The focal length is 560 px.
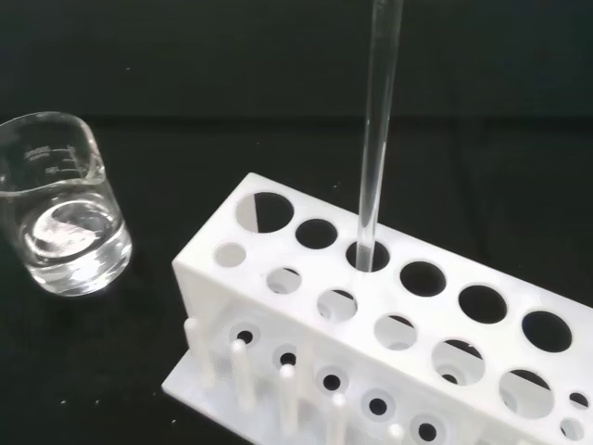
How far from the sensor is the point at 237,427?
30.5 centimetres

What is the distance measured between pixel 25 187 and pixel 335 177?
0.21m

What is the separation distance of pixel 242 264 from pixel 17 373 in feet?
0.54

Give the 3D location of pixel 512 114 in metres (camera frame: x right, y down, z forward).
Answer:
(0.178, -0.091, 0.477)

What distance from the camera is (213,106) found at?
0.49m

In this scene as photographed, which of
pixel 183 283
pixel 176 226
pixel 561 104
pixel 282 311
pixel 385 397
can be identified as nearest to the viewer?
pixel 282 311

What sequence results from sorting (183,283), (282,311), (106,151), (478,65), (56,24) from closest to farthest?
(282,311) < (183,283) < (106,151) < (478,65) < (56,24)

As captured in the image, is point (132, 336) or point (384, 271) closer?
point (384, 271)

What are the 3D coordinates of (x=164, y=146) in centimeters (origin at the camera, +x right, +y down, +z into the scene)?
(-10.9, -6.2, 45.7)

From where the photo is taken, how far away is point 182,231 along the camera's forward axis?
1.311 feet

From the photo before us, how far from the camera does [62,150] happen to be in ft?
1.15

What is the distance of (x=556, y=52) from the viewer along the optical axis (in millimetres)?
534

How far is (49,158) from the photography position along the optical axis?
0.35 metres

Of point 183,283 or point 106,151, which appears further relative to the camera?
point 106,151

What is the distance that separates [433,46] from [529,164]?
16.9 cm

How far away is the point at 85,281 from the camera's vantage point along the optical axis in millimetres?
357

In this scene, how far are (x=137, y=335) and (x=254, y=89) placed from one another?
0.25 meters

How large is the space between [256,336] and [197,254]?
8.7 centimetres

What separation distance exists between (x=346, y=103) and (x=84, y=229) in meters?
0.25

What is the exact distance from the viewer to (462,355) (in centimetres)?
32.6

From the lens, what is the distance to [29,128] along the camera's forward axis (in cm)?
33.5

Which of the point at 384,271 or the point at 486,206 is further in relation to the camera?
the point at 486,206

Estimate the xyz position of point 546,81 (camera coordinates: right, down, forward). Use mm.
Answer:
(218, -126, 505)
